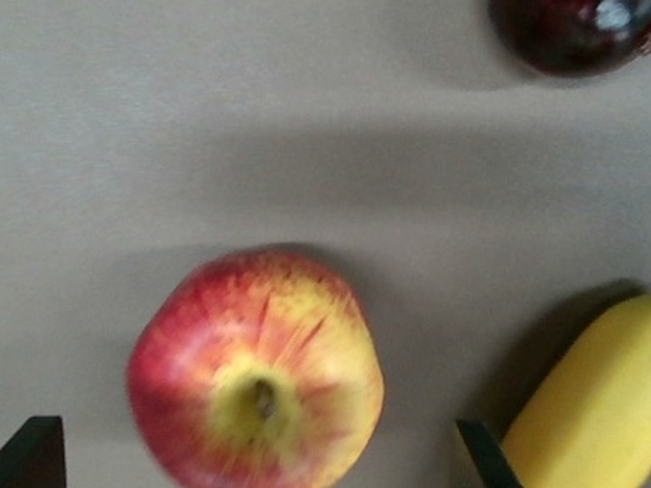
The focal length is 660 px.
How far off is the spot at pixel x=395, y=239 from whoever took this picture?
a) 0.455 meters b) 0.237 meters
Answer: b) 0.237 meters
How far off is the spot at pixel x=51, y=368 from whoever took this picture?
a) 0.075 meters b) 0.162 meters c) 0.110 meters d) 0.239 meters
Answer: d) 0.239 meters
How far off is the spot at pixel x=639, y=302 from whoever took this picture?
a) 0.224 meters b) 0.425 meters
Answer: a) 0.224 meters
